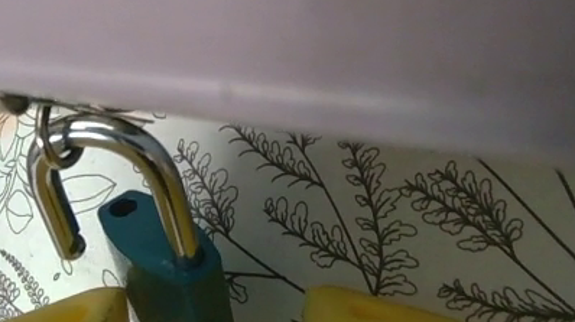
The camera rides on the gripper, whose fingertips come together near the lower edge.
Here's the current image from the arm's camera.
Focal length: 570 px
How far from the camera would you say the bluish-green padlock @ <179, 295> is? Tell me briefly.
About 8.1 centimeters from the camera.
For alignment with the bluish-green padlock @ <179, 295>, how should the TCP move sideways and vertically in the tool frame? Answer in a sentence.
That's 0.6 centimeters left and 1.2 centimeters up.
